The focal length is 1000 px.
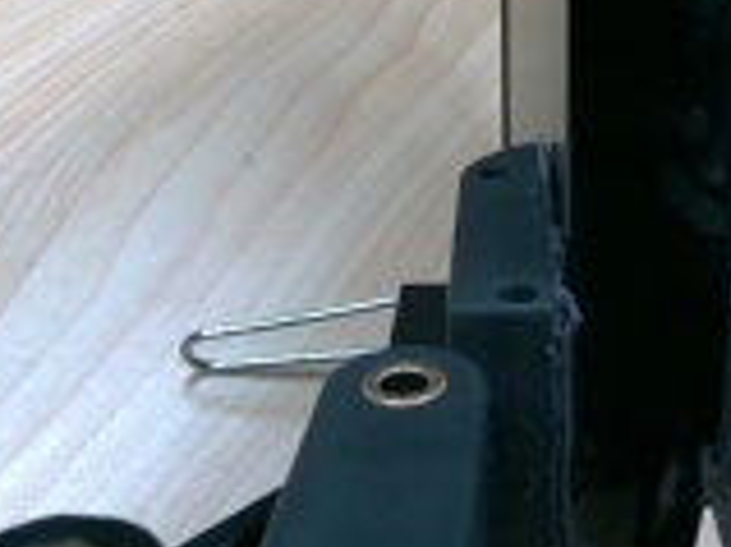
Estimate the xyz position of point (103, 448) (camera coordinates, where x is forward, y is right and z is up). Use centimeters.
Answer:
(21.8, -5.2, -3.6)

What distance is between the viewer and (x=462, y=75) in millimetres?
312

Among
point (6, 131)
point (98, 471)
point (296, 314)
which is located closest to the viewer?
point (98, 471)

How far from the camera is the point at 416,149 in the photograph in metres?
0.29

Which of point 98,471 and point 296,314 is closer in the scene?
point 98,471

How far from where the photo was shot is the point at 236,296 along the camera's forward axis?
24.7 centimetres

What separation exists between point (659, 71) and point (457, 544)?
0.04 meters

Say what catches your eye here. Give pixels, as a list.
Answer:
- thin wire clip [282, 337]

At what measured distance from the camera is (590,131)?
0.263 ft

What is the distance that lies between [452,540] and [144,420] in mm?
169

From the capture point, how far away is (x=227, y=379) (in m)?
0.23

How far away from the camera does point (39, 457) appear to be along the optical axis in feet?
0.71

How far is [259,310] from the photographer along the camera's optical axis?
24.5cm

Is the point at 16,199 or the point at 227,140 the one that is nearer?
the point at 16,199

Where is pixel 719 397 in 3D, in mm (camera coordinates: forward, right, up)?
(87, 32, -11)

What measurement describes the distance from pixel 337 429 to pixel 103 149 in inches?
8.51

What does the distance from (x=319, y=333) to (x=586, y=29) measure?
0.17 metres

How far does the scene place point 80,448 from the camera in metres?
0.22
